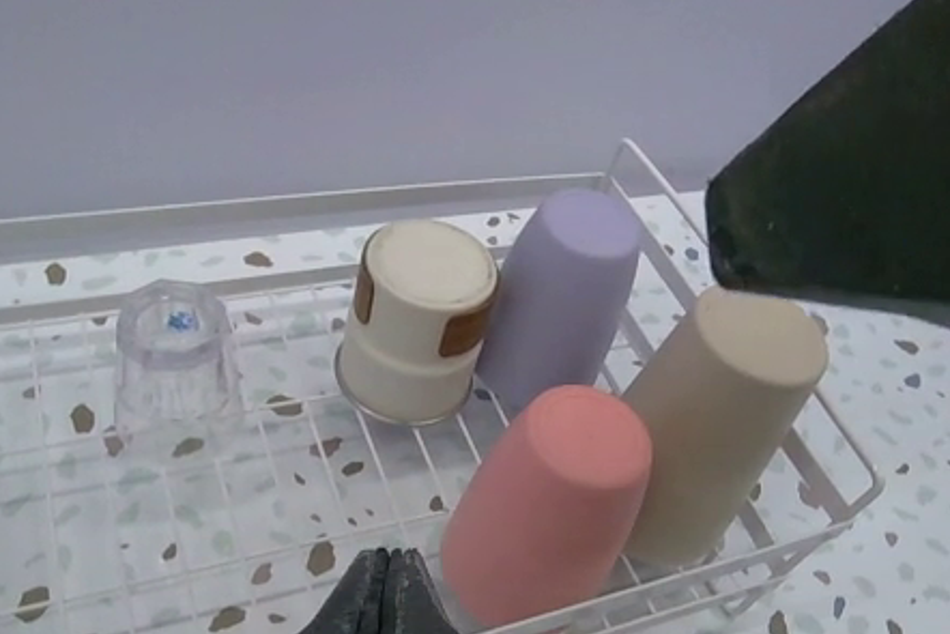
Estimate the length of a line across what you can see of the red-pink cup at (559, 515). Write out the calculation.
Actual size ~ 6.6 cm
Opposite edges: (478, 471), (619, 548)
Size in the image = sqrt((619 - 478)**2 + (548 - 471)**2) = 161 px
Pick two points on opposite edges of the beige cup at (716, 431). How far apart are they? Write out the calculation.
Actual size ~ 6.8 cm
Opposite edges: (634, 380), (765, 463)
Size in the image = sqrt((765 - 634)**2 + (463 - 380)**2) = 155 px
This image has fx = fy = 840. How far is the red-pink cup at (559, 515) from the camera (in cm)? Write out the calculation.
Distance from the camera = focal length * actual size / size in the image = 840 * 6.6 / 161 = 34.4 cm
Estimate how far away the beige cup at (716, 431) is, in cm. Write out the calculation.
Distance from the camera = focal length * actual size / size in the image = 840 * 6.8 / 155 = 36.9 cm
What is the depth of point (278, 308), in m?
0.548
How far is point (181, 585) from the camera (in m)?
0.418
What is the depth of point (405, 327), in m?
0.395
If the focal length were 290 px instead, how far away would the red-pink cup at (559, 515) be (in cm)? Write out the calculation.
Distance from the camera = focal length * actual size / size in the image = 290 * 6.6 / 161 = 11.9 cm
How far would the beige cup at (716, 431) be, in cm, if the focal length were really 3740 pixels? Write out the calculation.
Distance from the camera = focal length * actual size / size in the image = 3740 * 6.8 / 155 = 164.1 cm
